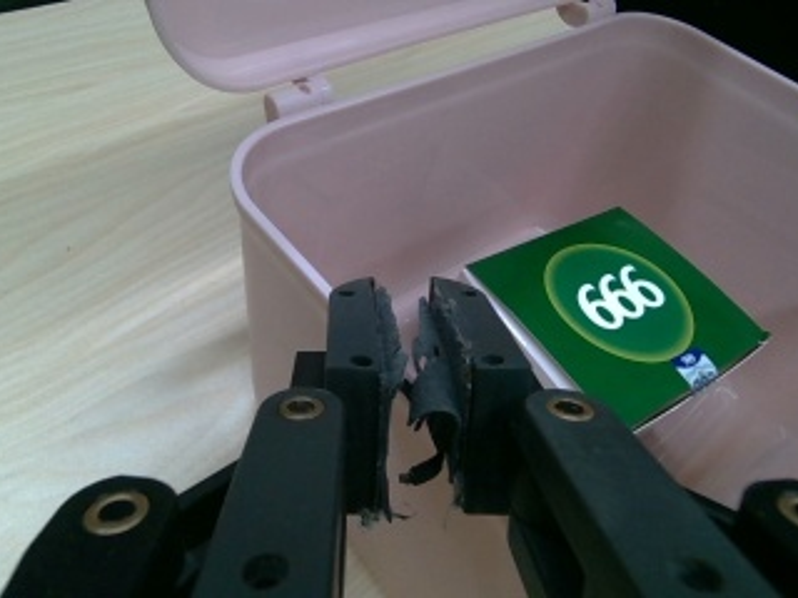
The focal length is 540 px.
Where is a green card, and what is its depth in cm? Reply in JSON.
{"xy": [634, 320], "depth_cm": 18.7}
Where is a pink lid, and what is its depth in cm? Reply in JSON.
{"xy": [248, 43], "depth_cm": 15.1}
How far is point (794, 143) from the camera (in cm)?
21.6
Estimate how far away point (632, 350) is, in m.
0.180
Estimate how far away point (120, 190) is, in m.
0.303
